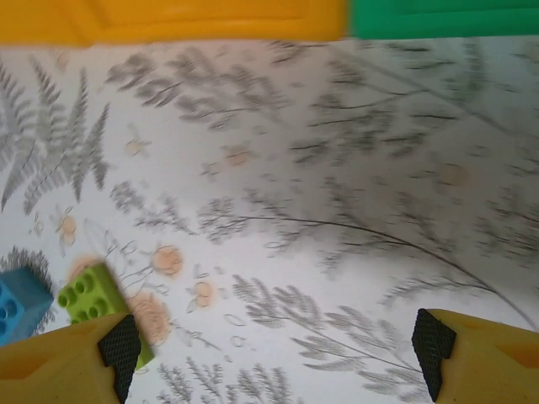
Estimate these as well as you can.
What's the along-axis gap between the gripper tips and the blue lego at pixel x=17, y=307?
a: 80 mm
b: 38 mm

a

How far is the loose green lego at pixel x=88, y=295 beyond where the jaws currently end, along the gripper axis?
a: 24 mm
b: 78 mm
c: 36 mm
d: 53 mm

b

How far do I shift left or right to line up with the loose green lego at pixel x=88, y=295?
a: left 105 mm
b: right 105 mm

a

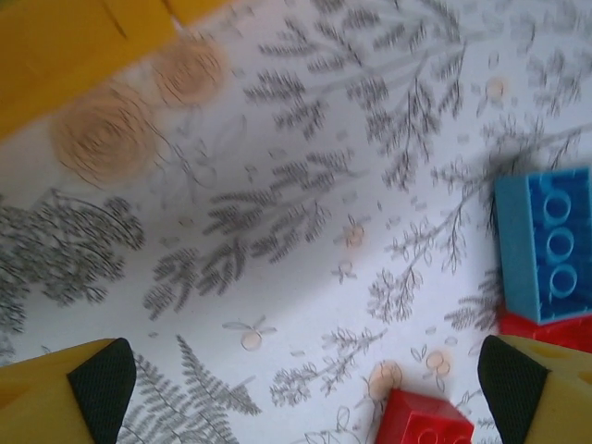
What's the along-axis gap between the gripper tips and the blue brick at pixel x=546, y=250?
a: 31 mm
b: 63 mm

b

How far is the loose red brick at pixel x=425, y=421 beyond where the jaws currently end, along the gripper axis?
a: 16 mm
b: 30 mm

b

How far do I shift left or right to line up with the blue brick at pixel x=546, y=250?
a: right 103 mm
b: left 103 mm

a

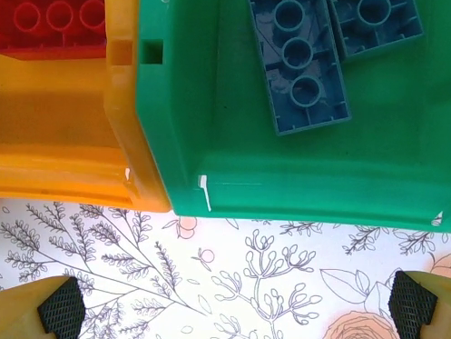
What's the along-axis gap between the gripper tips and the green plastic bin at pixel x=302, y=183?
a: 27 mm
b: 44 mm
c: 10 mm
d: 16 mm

b

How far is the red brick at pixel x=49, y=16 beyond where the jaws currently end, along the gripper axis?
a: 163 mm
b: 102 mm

b

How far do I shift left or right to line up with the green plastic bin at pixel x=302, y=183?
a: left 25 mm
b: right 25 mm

b

